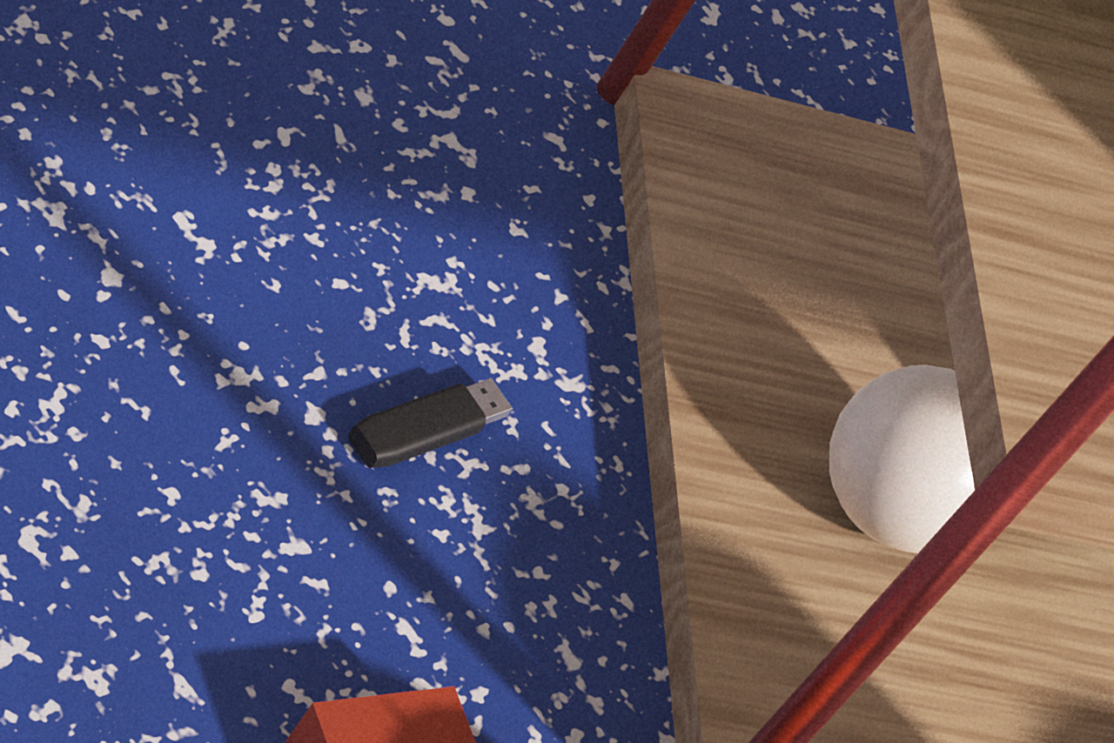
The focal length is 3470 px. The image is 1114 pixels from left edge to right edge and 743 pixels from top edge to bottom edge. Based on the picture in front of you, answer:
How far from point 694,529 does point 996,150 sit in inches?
6.68

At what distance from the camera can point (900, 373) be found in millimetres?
1038

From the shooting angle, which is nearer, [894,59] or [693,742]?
[693,742]

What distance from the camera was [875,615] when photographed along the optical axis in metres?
0.889

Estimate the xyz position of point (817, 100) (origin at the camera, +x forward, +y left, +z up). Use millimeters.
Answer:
(1194, -90, 93)

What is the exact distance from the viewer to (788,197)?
1.134 metres

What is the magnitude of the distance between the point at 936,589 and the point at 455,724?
0.487 ft

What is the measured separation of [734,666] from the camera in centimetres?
100.5

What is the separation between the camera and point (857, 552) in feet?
3.454

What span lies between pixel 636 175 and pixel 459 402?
0.126 meters

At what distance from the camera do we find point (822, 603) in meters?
1.034

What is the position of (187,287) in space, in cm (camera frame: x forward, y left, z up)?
(102.5, 10.9, 2.5)

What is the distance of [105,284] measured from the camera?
1013 mm

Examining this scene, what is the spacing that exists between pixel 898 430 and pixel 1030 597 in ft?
0.282

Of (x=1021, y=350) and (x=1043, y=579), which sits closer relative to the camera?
(x=1021, y=350)

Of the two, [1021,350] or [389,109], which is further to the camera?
[389,109]

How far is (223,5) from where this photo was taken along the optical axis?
1.100 m

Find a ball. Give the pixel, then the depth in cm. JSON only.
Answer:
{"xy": [902, 456], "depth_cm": 102.0}
